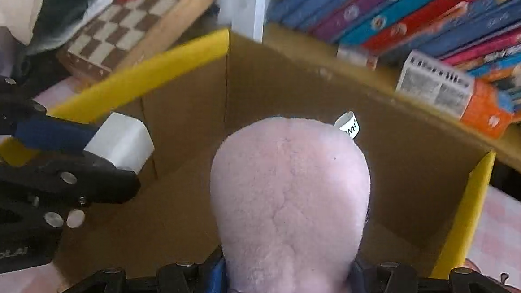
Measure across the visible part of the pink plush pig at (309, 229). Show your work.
Actual size ≈ 5.3 cm
Endpoints: (218, 228), (362, 230)
Size in pixels = √((362 - 218)² + (230 - 228)²) = 144 px
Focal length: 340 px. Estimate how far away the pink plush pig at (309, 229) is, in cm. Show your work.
Distance from the camera = focal length · actual size / size in pixels = 340 · 5.3 / 144 = 12.5 cm
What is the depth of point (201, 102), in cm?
28.8
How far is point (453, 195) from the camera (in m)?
0.23
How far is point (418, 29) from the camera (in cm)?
37.2
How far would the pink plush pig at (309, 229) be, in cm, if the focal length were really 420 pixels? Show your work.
Distance from the camera = focal length · actual size / size in pixels = 420 · 5.3 / 144 = 15.5 cm
